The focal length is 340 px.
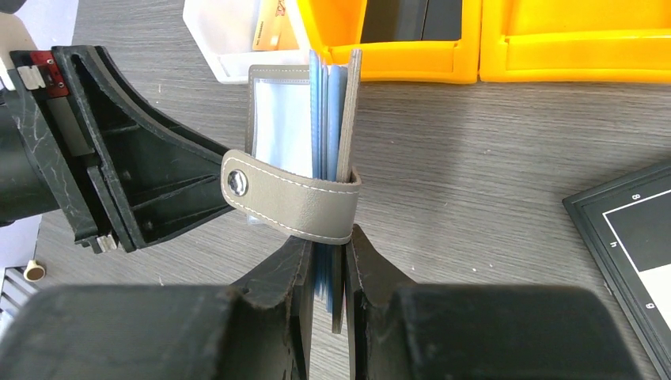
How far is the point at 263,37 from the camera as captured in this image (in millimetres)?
345

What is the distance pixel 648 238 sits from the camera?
0.616ft

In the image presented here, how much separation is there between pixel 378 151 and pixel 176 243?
26.4cm

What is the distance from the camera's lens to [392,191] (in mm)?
279

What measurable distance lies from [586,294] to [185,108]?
17.09 inches

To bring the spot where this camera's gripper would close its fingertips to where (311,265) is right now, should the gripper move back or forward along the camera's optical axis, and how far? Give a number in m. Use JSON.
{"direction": "back", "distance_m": 0.044}

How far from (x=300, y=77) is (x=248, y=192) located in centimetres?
4.7

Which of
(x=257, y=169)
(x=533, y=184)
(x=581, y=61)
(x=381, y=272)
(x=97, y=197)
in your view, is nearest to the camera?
(x=381, y=272)

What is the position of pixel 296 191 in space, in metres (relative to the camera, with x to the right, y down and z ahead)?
(-0.013, 0.000, 0.109)

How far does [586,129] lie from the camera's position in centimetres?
22.0

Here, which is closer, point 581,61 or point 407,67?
point 581,61

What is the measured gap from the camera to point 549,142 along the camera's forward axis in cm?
22.9

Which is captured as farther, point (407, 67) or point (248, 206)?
point (407, 67)

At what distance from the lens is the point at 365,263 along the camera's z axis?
95mm

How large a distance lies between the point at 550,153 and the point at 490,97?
57mm

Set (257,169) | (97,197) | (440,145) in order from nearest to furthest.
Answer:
(257,169) < (97,197) < (440,145)

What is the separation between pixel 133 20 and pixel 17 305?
1.618 feet

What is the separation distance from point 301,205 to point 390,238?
18.0cm

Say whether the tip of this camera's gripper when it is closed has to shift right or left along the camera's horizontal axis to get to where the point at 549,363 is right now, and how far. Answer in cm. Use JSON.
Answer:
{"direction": "right", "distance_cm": 2.2}

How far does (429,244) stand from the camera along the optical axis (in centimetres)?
26.3

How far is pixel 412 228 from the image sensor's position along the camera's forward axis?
27.0cm

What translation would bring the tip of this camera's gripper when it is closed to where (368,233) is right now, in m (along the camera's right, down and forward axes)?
(0.029, 0.018, 0.137)

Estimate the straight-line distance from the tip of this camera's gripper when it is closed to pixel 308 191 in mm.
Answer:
46

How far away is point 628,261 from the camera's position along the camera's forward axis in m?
0.19

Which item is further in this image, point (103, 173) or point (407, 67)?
point (407, 67)

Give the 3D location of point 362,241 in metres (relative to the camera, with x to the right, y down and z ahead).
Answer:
(0.009, 0.017, 0.116)

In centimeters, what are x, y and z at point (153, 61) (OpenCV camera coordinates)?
(-23.6, -16.6, 43.5)
